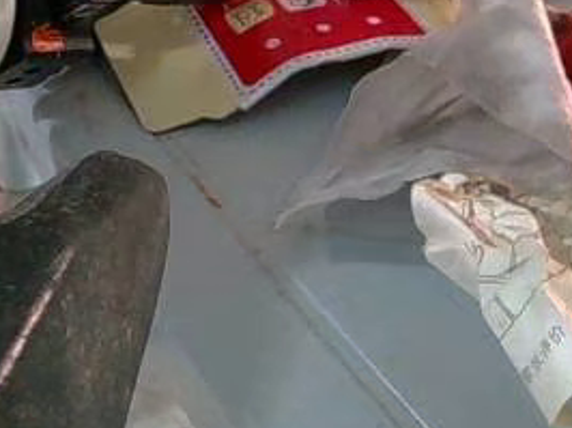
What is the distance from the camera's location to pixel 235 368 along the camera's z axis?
0.216 metres

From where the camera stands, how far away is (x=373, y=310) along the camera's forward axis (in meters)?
0.229

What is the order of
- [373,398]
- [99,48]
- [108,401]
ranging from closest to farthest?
[108,401] → [373,398] → [99,48]

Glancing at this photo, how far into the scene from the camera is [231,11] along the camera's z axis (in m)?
0.337

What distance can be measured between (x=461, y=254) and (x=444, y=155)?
2.32 inches

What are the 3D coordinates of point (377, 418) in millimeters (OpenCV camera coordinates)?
(21, 46, 201)

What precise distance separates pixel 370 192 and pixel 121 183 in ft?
0.517

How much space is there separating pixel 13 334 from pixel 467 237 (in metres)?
0.134

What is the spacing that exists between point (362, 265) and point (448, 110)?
0.165ft

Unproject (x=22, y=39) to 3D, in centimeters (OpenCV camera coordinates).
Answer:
(-8.4, -5.6, 28.6)

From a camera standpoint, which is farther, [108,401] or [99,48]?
[99,48]

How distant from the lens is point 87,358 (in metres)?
0.078

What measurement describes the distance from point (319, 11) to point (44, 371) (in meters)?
0.283

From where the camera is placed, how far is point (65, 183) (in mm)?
89

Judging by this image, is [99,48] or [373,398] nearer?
[373,398]

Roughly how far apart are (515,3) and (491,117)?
0.032 meters

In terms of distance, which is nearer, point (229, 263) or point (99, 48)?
point (229, 263)

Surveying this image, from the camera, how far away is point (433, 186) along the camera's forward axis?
20.4 cm

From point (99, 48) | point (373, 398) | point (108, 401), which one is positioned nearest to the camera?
point (108, 401)

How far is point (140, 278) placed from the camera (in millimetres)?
94

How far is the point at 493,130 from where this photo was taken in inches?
9.28

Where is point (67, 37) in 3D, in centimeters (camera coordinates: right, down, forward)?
(-7.3, -6.0, 29.8)

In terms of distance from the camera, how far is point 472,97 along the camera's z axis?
0.239 m
